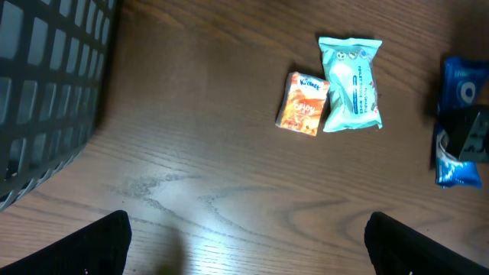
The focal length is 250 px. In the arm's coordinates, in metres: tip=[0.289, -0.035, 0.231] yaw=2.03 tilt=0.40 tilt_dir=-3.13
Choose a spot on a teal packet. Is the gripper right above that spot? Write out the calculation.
Teal packet: at (348, 53)
Going straight down, the gripper lands at: (213, 145)
Error right in the image ≈ 0.166 m
Error up in the image ≈ 0.120 m
Image right, in the arm's axes = (cos(yaw), sin(yaw)) = (cos(2.03), sin(2.03)) = (-0.443, 0.896)
Image up, in the arm's axes = (-sin(yaw), cos(yaw)) = (-0.896, -0.443)
Move = error right · image right + error up · image up = 0.166 · (-0.443, 0.896) + 0.120 · (-0.896, -0.443) = (-0.181, 0.096) m
New position = tip + move = (0.289, -0.035) + (-0.181, 0.096) = (0.108, 0.061) m
Distance to move = √((-0.181)² + 0.096²) = 0.205 m
Lined up (within 0.02 m)? 0.205 ≥ 0.02, so no
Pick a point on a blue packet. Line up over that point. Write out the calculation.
Blue packet: at (466, 76)
Going straight down, the gripper lands at: (213, 145)
Error right in the image ≈ 0.360 m
Error up in the image ≈ 0.102 m
Image right, in the arm's axes = (cos(yaw), sin(yaw)) = (cos(2.03), sin(2.03)) = (-0.443, 0.896)
Image up, in the arm's axes = (-sin(yaw), cos(yaw)) = (-0.896, -0.443)
Move = error right · image right + error up · image up = 0.360 · (-0.443, 0.896) + 0.102 · (-0.896, -0.443) = (-0.251, 0.277) m
New position = tip + move = (0.289, -0.035) + (-0.251, 0.277) = (0.038, 0.242) m
Distance to move = √((-0.251)² + 0.277²) = 0.374 m
Lined up before the move (within 0.02 m)? 0.374 ≥ 0.02, so no
